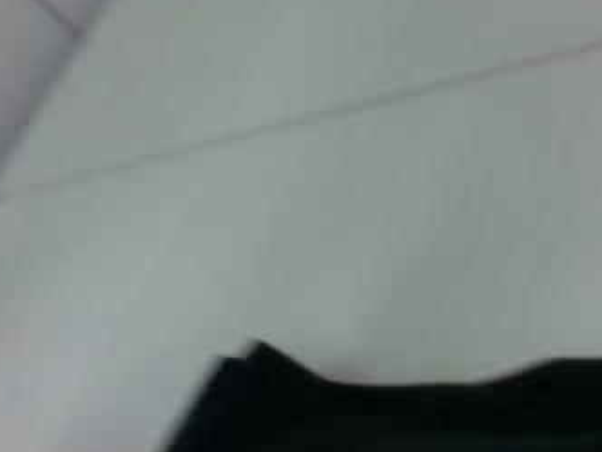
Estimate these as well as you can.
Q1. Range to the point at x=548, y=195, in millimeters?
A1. 407mm or so.

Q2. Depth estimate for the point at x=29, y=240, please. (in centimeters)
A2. The point at x=29, y=240 sits about 73.6cm away.

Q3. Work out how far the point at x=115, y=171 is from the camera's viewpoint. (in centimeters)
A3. It's about 70.8cm away.

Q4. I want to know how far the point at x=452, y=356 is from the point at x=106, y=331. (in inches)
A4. My estimate is 9.7in.

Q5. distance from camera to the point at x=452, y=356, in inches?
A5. Around 15.3in.

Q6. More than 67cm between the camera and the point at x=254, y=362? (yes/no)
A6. no

